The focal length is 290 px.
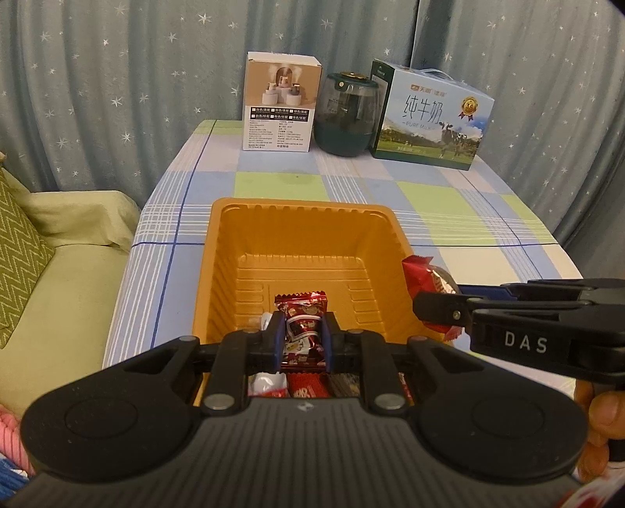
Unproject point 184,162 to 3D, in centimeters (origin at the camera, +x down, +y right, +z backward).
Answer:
(-15.6, -22.1, -48.8)

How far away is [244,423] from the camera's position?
0.173 feet

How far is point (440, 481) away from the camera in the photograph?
0.03m

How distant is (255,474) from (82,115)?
39.15 inches

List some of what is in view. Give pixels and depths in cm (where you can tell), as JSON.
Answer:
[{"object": "small dark red candy packet", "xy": [303, 313], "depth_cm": 15.7}, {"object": "blue milk carton box", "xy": [430, 117], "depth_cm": 53.5}, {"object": "orange plastic tray", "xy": [305, 235], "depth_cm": 34.5}, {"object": "dark green glass jar", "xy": [346, 115]}, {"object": "white product box", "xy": [279, 106], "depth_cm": 49.0}]

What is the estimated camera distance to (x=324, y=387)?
0.723 ft

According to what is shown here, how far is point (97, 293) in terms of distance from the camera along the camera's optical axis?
2.029ft

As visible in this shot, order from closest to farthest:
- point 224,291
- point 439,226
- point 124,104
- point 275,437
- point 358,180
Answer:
point 275,437, point 224,291, point 439,226, point 358,180, point 124,104

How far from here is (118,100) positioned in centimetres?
59.0

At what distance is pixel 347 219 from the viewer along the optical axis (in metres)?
0.34

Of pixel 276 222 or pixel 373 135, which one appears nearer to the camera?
pixel 276 222

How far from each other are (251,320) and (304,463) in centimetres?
25.3

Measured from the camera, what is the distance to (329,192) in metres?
0.47

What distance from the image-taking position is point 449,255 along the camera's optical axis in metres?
0.40

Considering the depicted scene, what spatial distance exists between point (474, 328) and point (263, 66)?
1.634 feet

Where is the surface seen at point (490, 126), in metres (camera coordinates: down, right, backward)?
(-0.399, 0.611, -0.760)

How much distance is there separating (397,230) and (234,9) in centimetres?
62.6

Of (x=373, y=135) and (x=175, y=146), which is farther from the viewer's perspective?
(x=175, y=146)
